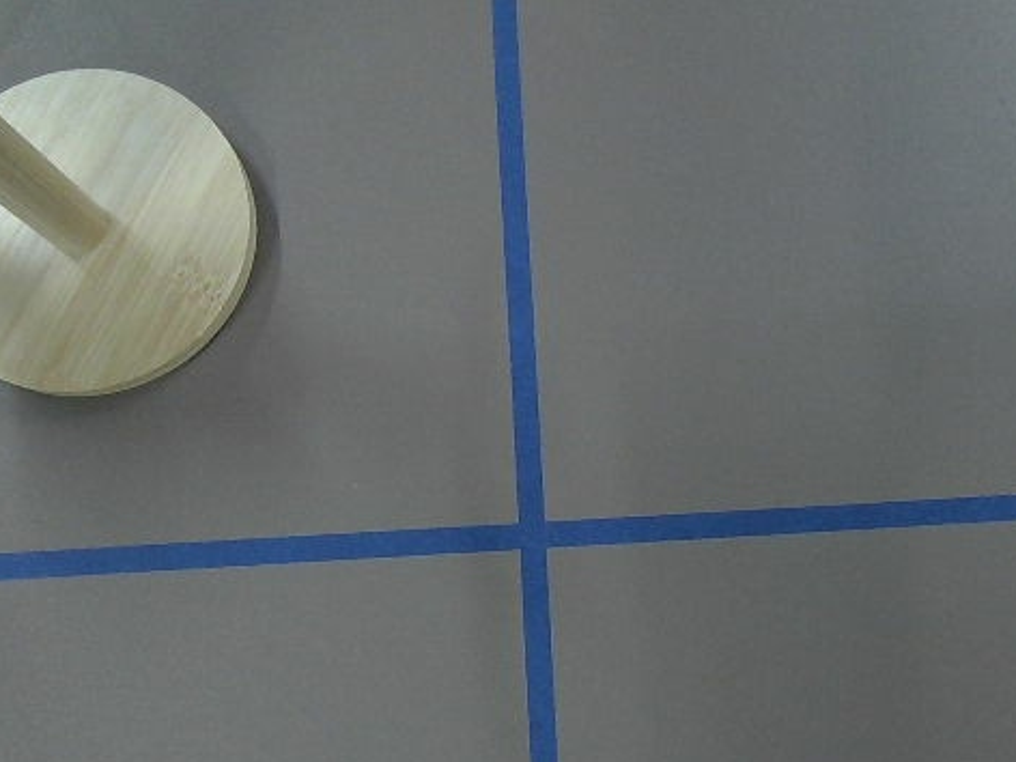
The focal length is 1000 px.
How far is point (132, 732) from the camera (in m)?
0.368
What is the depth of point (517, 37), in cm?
40.4
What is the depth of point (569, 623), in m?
0.377
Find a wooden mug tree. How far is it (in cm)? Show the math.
Position in the image: (85, 220)
Edge pixels: (41, 391), (94, 70)
Size in the image = sqrt((94 - 41)**2 + (391 - 70)**2) = 325 px
Actual size ~ 12.6 cm
Distance from the camera = focal length * actual size / size in the image = 1000 * 12.6 / 325 = 38.8 cm
